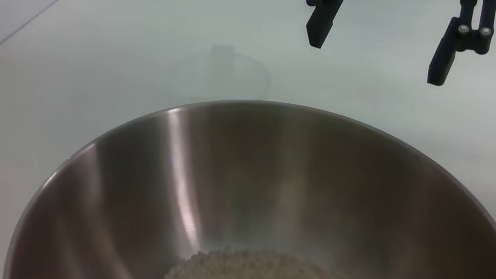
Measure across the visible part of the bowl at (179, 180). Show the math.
Physical size ≈ 21.8 cm
Opposite edges: (25, 210), (484, 210)
Apparent size = 484 - 25 = 459 px
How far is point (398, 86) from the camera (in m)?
0.537
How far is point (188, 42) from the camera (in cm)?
60.6
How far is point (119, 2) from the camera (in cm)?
68.0
